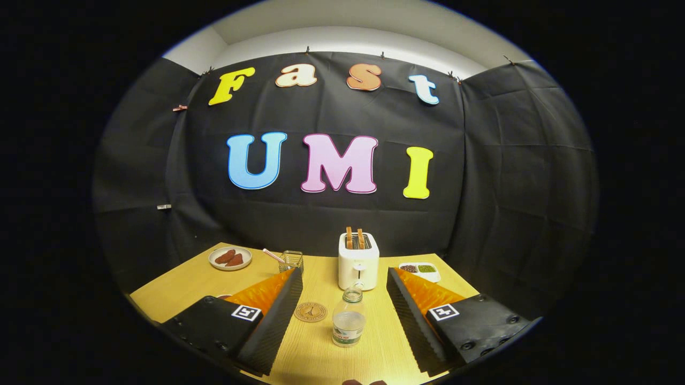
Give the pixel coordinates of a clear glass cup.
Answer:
(292, 260)

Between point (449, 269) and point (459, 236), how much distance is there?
355mm

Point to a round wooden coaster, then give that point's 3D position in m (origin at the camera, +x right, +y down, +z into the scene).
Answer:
[310,312], at (-0.095, 0.336, 0.361)

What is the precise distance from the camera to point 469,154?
0.788 meters

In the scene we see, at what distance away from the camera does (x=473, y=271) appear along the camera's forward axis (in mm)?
688

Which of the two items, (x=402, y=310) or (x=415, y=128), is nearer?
(x=402, y=310)

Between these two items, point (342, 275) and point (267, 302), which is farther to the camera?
point (342, 275)

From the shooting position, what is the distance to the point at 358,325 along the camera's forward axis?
0.221 m

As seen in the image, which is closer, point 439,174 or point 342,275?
point 342,275

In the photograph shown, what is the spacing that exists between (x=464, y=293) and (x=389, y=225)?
1.618 ft

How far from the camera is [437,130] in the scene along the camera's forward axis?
0.782 metres

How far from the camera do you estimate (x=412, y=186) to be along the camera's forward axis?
0.791 meters

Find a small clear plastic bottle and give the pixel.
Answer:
[348, 317]

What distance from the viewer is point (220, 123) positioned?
70.0 centimetres

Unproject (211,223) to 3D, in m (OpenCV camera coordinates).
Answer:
(-0.776, 0.158, 0.777)

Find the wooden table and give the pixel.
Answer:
[321, 358]

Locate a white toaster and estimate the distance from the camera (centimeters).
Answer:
[358, 260], 44.5 centimeters

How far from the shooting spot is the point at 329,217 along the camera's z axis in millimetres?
777

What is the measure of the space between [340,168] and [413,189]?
36.4 centimetres

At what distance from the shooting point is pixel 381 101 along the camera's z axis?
0.748 m

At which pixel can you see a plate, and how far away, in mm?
[230, 258], 571 mm

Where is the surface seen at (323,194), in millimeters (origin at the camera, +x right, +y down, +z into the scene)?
(-104, -27, 766)

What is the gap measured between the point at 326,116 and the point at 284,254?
0.703m
